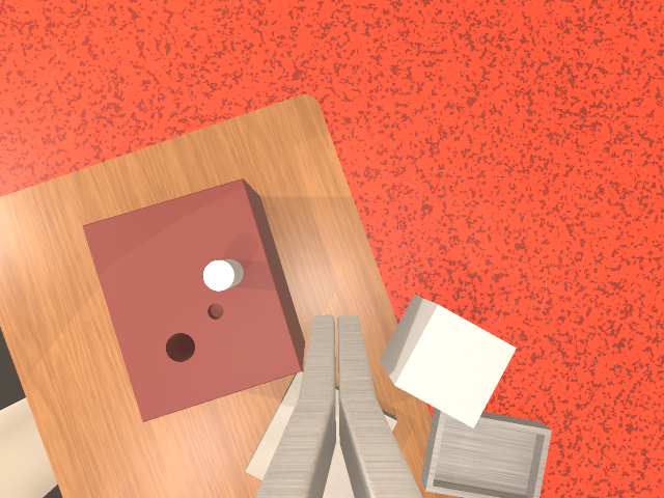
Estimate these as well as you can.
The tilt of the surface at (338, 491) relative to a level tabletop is 0 degrees.
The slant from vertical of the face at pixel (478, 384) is 90 degrees.
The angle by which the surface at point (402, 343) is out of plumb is 0 degrees.
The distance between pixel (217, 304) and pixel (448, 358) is 13 centimetres.
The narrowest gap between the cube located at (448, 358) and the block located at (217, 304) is 5 centimetres.
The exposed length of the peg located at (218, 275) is 2 centimetres.
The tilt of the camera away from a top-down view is 3 degrees.
